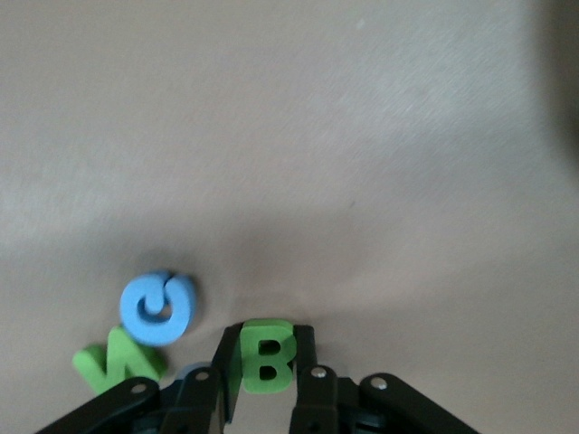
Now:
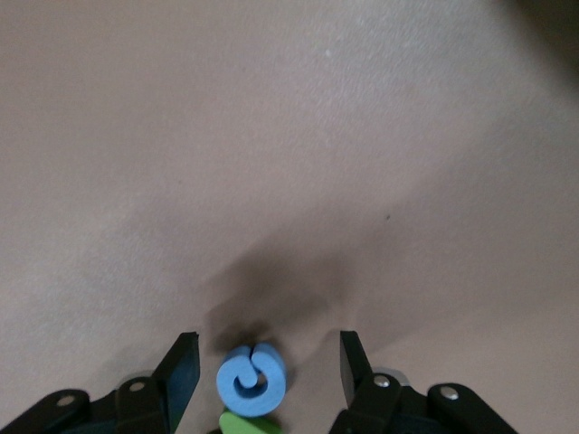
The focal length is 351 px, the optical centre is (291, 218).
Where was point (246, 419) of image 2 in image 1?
[136, 343]
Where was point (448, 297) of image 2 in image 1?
[375, 305]
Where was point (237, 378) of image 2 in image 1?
[144, 298]
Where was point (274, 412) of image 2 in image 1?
[166, 348]
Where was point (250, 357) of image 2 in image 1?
[164, 283]
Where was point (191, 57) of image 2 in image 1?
out of view
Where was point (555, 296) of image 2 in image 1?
[473, 344]
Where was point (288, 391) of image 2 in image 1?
[188, 332]
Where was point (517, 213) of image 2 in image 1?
[471, 253]
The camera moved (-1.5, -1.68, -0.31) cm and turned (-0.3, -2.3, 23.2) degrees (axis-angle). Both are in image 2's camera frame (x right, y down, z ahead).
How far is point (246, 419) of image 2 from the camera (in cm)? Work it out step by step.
In image 1: (136, 343)
Lens distortion: small
Without the rotation = (136, 343) rotated by (0.3, 2.3, -23.2) degrees = (212, 387)
Disparity in x = 212 - 246 = -34 px
Pixels from centre = 212 - 291 = -79 px
Depth = (focal length * move right - pixels from centre * move ahead) / disparity = (351 * (-1.5) - (-79) * (-0.31)) / (-34) = (-526.5 - 24.49) / (-34) = -550.99 / (-34) = 16.2 cm
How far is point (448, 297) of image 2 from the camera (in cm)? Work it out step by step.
In image 1: (375, 305)
Lens distortion: small
Without the rotation = (375, 305) rotated by (0.3, 2.3, -23.2) degrees = (417, 261)
Disparity in y = 261 - 297 = -36 px
Pixels from centre = 261 - 218 = 43 px
Depth = (focal length * move down - pixels from centre * move ahead) / disparity = (351 * (-1.68) - 43 * (-0.31)) / (-36) = (-589.68 - (-13.33)) / (-36) = -576.35 / (-36) = 16.0 cm
